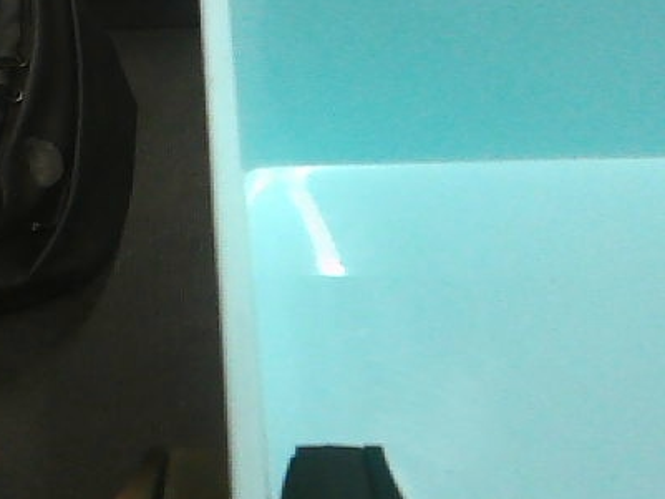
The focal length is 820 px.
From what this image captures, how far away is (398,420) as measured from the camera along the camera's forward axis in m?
0.21

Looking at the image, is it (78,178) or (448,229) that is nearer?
(448,229)

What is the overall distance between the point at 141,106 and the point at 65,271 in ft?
0.53

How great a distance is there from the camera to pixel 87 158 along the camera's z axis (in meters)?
0.55

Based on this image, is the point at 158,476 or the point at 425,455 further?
the point at 425,455

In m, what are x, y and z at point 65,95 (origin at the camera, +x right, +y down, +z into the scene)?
(-0.179, -0.104, 0.537)

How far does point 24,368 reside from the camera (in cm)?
56.4

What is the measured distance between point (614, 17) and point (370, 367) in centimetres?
11.2

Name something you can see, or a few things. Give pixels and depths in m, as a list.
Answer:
- blue bin [536, 368]: 0.218 m

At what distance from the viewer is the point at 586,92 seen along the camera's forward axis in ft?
0.77

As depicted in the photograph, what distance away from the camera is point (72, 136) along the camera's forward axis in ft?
1.77

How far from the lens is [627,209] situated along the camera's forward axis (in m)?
0.24

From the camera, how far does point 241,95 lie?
0.21 m

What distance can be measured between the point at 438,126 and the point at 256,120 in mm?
52

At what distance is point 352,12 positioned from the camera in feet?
0.70

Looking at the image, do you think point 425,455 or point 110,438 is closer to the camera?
point 425,455

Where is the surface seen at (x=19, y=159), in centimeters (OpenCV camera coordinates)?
(-19.8, -5.7, 50.5)

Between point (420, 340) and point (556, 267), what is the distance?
0.137 ft
